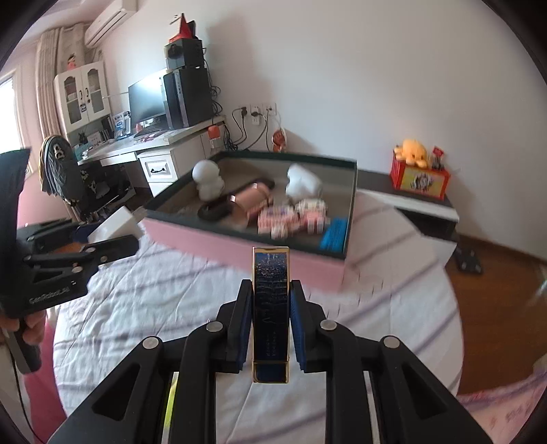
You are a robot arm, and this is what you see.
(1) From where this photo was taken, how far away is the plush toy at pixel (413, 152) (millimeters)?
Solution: The depth is 856 mm.
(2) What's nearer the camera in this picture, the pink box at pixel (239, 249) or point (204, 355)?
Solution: Closer: point (204, 355)
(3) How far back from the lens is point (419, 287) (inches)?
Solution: It's about 7.4 in away.
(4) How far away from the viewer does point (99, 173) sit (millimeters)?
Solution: 1340 mm.
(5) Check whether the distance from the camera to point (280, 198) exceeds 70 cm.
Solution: No
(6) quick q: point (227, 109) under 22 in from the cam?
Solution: No
